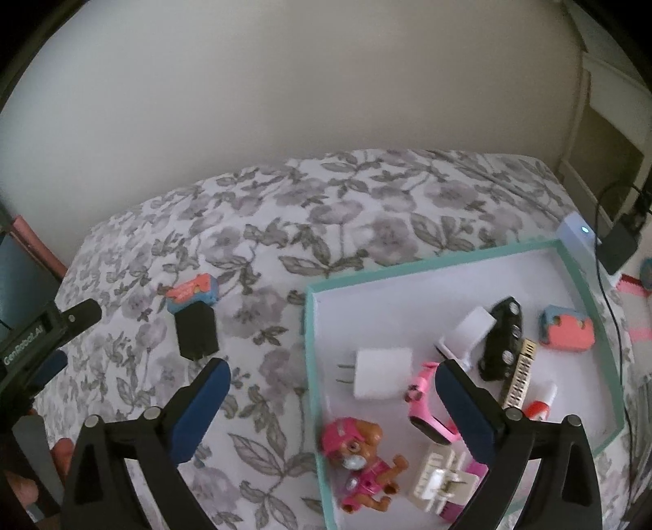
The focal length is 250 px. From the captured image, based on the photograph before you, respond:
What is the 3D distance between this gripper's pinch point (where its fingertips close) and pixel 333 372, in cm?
8.5

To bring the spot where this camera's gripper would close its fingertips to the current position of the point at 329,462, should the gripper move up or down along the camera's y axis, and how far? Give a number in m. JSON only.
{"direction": "down", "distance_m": 0.093}

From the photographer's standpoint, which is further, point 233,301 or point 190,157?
point 190,157

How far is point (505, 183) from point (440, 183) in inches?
4.54

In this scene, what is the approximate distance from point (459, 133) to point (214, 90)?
45.8 centimetres

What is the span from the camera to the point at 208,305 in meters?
0.265

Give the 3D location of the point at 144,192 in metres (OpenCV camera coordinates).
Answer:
(-0.490, -0.251, 0.493)

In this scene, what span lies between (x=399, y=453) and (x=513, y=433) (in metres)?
0.139

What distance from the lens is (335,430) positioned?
0.151 meters

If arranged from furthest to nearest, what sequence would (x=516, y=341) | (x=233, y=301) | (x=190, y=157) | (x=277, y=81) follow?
1. (x=190, y=157)
2. (x=277, y=81)
3. (x=233, y=301)
4. (x=516, y=341)

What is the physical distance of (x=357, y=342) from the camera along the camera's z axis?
216 millimetres

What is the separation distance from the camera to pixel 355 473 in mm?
141

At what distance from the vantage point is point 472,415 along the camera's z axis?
0.069 metres

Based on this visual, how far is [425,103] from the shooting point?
0.323 m

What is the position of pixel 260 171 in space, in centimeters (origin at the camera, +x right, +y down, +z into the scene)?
(-12.5, -20.8, 40.3)

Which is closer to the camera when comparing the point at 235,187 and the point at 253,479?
the point at 253,479

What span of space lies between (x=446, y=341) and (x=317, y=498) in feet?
0.541

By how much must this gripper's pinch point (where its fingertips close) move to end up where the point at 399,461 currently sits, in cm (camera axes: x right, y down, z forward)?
(4.5, 8.1, 0.5)

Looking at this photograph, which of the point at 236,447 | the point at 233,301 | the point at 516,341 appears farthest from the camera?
the point at 233,301

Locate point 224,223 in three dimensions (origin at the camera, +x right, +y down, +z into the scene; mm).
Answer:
(-158, -96, 343)

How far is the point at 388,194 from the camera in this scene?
1.014ft

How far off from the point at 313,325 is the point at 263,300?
0.074 meters

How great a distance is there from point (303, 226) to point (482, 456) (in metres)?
0.282

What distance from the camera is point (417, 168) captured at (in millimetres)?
328

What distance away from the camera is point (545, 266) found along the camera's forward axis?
20.9cm

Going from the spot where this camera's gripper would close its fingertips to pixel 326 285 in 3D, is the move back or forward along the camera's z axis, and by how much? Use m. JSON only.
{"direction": "forward", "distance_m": 0.095}

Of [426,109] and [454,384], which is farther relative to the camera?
[426,109]
